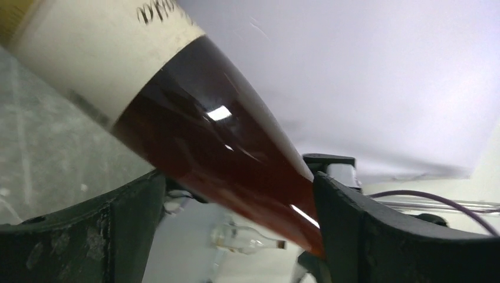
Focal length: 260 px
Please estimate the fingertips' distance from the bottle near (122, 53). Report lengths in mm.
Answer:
85 mm
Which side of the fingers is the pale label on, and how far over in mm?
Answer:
left: 54 mm
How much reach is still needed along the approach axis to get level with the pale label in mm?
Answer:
11 mm
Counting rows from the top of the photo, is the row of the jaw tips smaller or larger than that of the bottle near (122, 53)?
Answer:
larger
